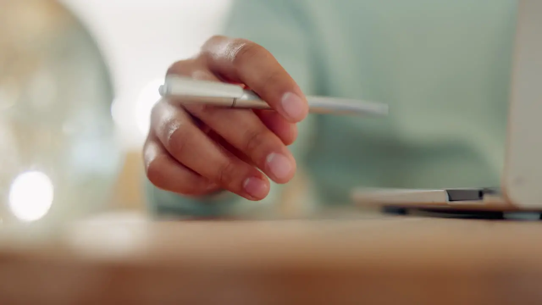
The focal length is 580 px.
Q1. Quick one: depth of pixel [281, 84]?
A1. 0.345 m.

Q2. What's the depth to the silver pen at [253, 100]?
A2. 0.344 m.

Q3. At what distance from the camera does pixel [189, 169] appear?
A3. 0.390 m.

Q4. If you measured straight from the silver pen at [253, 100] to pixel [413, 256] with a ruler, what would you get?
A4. 0.160 m.

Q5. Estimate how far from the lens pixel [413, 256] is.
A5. 0.214 m.

